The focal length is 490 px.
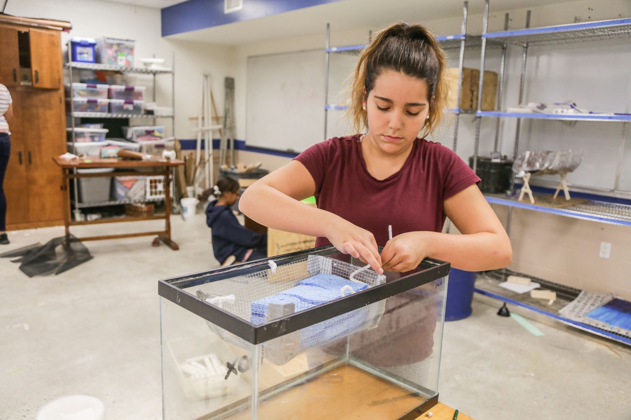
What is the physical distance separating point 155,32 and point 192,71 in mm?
712

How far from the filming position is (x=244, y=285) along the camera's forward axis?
941mm

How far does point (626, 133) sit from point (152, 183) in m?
4.67

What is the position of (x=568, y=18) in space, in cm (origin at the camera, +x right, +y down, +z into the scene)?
(186, -141, 361)

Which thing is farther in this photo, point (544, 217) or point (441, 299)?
point (544, 217)

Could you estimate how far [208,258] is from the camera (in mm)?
4684

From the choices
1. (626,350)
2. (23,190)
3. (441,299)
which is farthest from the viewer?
(23,190)

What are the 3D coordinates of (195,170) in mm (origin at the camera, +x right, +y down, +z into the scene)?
(-1736, -572, 7098)

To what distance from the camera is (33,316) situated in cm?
331

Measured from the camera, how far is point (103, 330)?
3158mm

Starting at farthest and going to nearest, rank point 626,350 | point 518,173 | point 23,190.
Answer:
point 23,190, point 518,173, point 626,350

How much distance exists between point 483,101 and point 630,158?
1118 millimetres

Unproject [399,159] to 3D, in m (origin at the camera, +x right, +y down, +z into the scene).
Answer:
(0.20, -0.12, 1.19)

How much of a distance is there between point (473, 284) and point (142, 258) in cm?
300

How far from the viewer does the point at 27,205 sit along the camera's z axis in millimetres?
5430

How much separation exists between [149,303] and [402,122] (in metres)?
3.00

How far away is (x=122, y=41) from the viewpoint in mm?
5758

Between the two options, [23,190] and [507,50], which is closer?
[507,50]

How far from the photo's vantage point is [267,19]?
509cm

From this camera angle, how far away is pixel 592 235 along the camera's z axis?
3.65 metres

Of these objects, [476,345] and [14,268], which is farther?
[14,268]

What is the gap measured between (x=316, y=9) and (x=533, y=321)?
316cm

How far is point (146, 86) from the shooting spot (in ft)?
21.8
